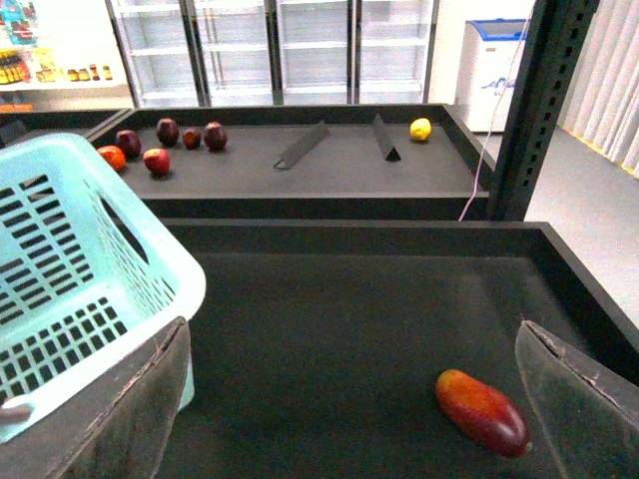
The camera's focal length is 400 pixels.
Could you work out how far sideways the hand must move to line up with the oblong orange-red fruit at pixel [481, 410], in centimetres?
Right by 18.4 centimetres
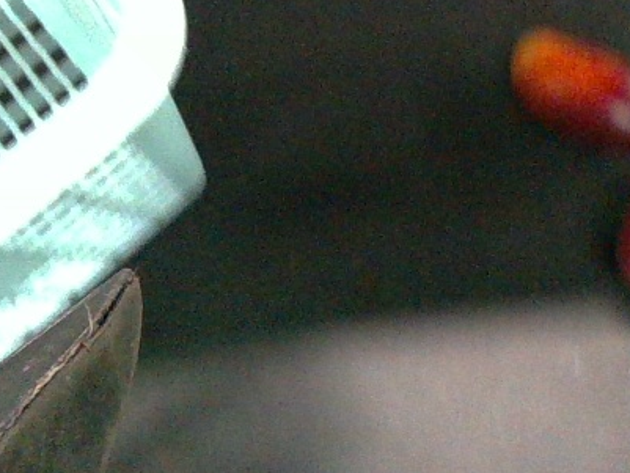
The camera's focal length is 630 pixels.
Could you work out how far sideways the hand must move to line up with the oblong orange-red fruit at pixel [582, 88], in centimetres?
Right by 15.9 centimetres
